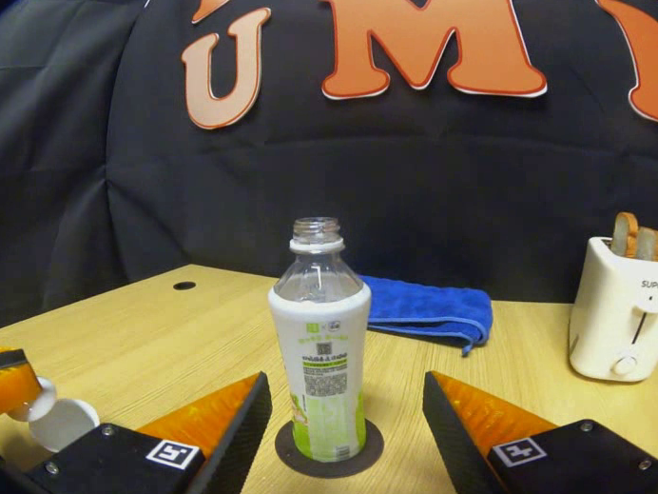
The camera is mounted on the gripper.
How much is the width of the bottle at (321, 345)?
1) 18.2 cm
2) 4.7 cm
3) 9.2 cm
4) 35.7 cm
2
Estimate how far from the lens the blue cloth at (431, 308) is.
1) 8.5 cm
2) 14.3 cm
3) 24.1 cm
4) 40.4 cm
4
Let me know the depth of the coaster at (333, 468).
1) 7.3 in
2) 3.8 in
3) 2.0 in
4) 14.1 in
1
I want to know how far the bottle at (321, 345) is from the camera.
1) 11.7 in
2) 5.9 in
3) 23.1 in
2
